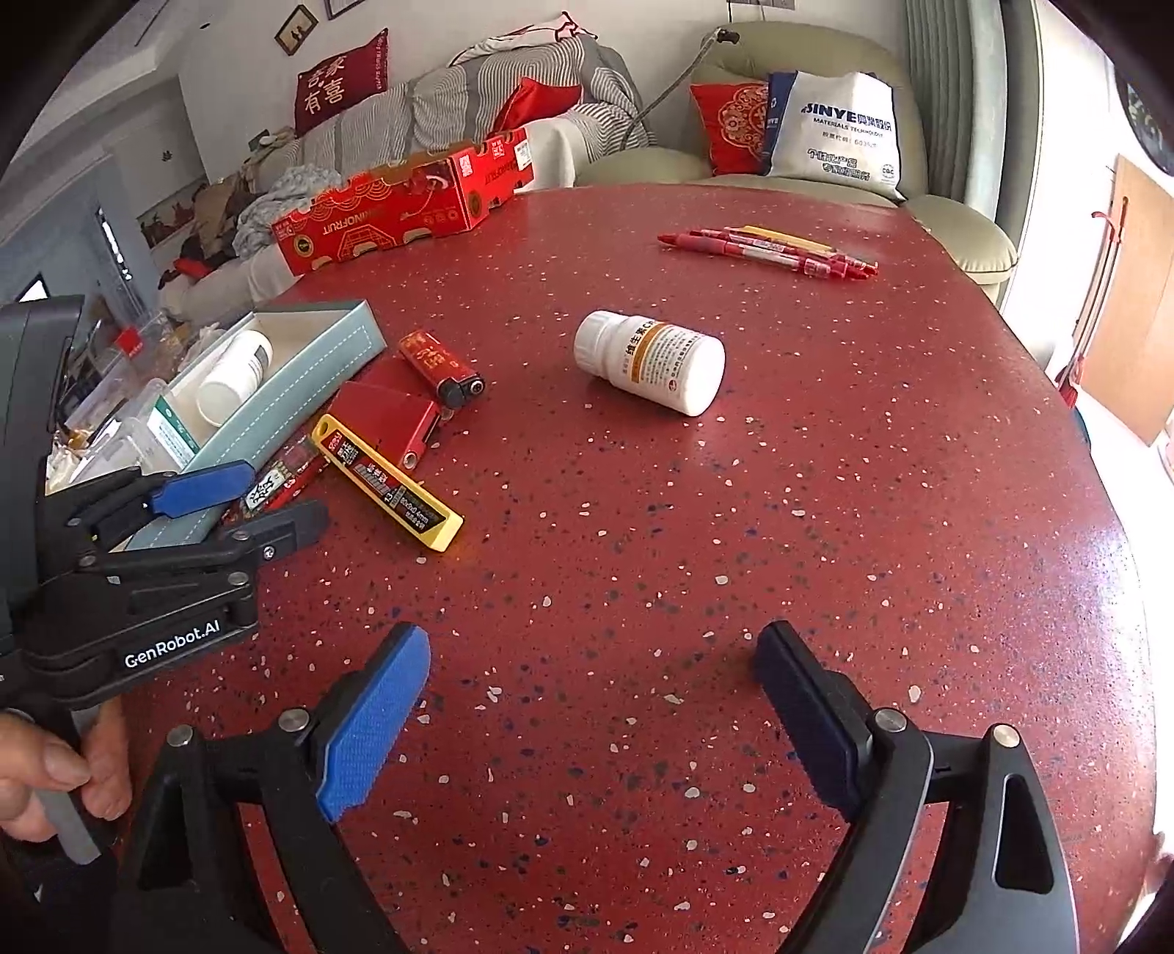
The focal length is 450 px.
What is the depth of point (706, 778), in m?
0.098
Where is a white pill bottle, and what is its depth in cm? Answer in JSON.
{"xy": [650, 360], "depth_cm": 16.4}
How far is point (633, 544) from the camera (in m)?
0.146
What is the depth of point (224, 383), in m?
0.204
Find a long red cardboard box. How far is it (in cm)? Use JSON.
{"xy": [404, 206], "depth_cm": 38.6}
